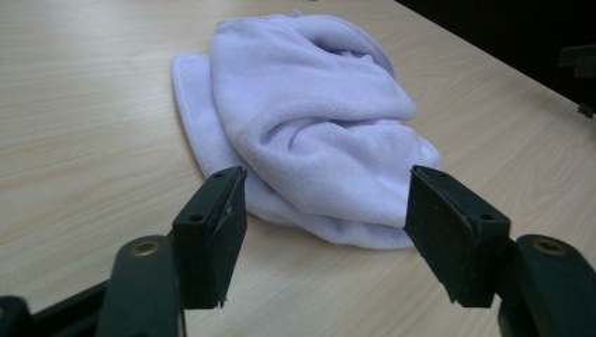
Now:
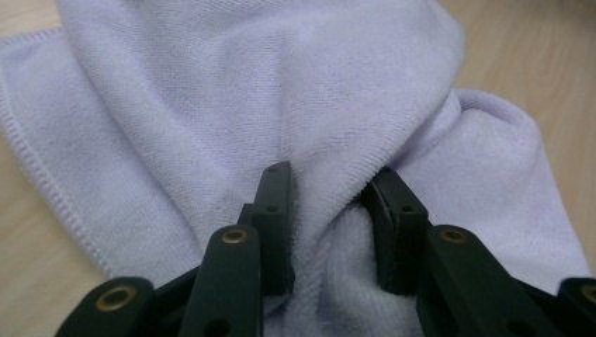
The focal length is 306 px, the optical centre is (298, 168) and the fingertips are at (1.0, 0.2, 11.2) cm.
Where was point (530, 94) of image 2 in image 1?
[537, 183]
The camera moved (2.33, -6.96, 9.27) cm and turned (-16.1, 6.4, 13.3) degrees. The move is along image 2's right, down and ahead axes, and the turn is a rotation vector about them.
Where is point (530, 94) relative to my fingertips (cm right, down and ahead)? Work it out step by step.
Same point in image 1: (537, 183)
Lens distortion: small
Without the rotation = (537, 183) rotated by (16.1, -6.4, -13.3) degrees = (484, 48)
Shift in x = 484 − 530 = -46 px
Pixels from centre = 484 − 298 = 186 px
Depth = (focal length × move right − pixels from centre × move ahead) / shift = (306 × 2.33 − 186 × 9.27) / (-46) = (712.98 − 1724.22) / (-46) = -1011.24 / (-46) = 22.0 cm
Right of the camera ≈ 16.9 cm
Down from the camera ≈ -5.4 cm
Offset = (right, down, depth) − fingertips = (16.9, -5.4, 22.0) − (1.0, 0.2, 11.2) = (15.9, -5.6, 10.8) cm
Between the fingers? no
